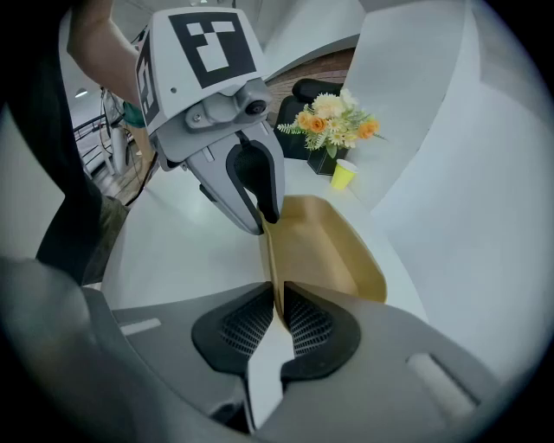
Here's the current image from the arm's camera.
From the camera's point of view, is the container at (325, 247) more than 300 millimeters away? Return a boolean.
False
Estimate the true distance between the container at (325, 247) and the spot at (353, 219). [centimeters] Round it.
20 centimeters
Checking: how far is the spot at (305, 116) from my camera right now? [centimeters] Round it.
25 centimeters
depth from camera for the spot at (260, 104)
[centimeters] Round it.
8 centimeters
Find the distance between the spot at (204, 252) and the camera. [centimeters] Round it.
19 centimeters
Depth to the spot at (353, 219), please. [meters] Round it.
0.32 meters
